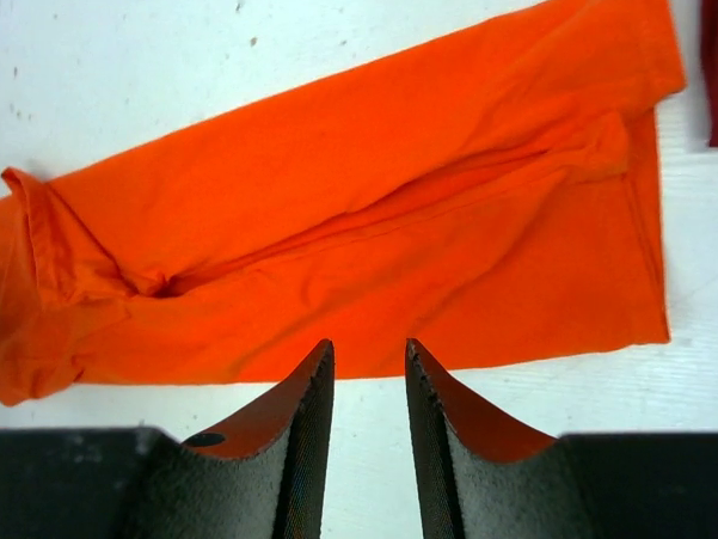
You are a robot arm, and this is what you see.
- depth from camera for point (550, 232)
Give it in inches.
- 10.9 in
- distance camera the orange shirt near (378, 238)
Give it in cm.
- 32.0 cm
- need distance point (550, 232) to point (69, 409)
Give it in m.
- 0.488 m
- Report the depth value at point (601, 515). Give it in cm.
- 3.1 cm
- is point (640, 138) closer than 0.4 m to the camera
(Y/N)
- Y
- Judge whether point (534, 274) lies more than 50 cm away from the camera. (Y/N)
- N
